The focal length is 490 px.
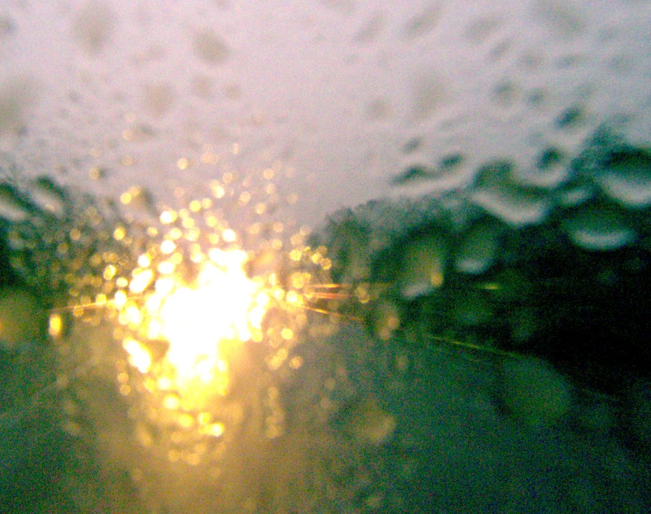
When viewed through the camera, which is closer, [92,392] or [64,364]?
[92,392]

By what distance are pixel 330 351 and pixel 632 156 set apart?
239 feet

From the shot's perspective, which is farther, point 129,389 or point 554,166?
point 554,166

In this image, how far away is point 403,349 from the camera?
1225cm

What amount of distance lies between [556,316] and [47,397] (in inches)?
368

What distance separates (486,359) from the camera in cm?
1075

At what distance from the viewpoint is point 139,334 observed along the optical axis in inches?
622

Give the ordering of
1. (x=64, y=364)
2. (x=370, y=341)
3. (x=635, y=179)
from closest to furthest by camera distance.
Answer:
(x=64, y=364) < (x=370, y=341) < (x=635, y=179)

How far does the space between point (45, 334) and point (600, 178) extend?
159ft

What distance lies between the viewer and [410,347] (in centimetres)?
1260

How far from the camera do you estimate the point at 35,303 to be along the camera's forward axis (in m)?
28.3

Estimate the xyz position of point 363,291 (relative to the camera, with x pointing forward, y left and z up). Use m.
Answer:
(23.23, -1.44, -1.65)

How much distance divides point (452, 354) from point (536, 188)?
206ft

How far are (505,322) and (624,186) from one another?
43.3 meters

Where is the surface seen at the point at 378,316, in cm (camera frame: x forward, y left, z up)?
(1802, -163, -215)

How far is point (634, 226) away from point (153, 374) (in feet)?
140

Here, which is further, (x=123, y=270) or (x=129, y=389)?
(x=123, y=270)

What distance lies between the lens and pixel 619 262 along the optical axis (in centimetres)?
4269

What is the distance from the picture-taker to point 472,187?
74.9 metres

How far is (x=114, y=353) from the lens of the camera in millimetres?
11316

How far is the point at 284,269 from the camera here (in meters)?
2.97

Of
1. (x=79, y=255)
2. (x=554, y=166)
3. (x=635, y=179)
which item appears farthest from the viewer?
(x=554, y=166)

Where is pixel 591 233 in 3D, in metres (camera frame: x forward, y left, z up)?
(59.67, -26.53, 2.18)
